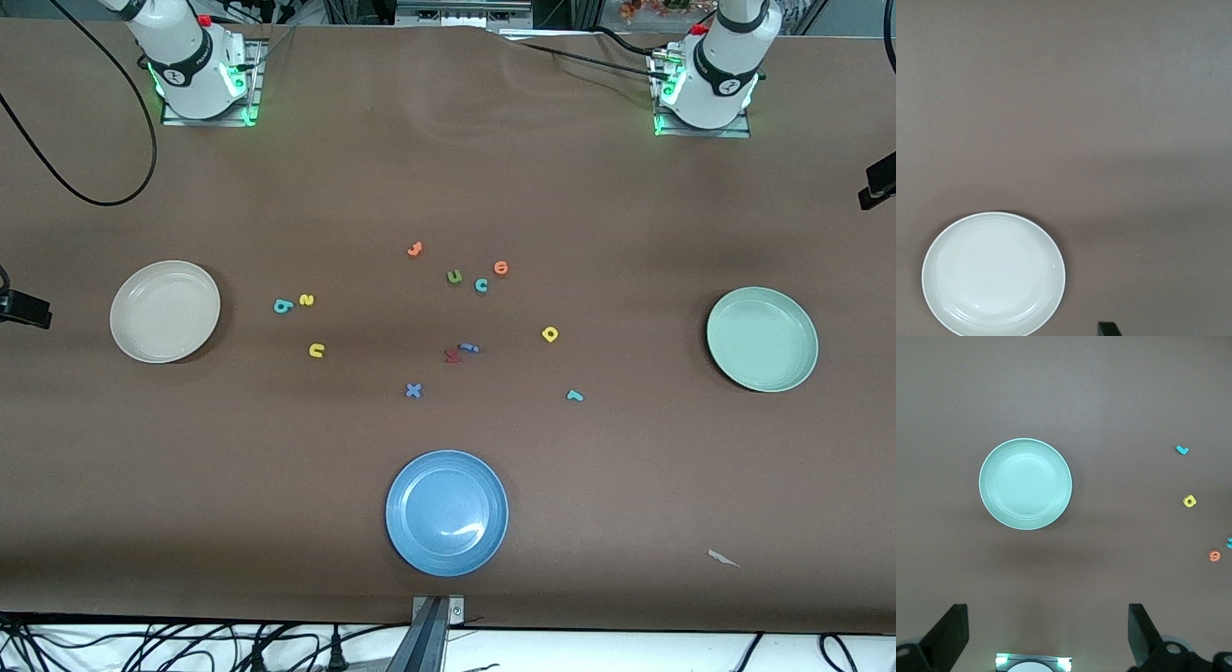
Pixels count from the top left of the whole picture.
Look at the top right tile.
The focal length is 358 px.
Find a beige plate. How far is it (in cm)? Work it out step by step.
Location: (994, 276)
Edges: (921, 277), (1065, 277)
Apparent span = 1065 − 921 = 144 px
True span ≈ 20.1 cm
Distance from the camera = focal length × true span ÷ apparent span = 358 × 20.1 ÷ 144 = 50.0 cm
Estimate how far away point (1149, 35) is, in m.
0.449
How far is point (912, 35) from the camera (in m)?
0.436
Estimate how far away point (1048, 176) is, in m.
0.486
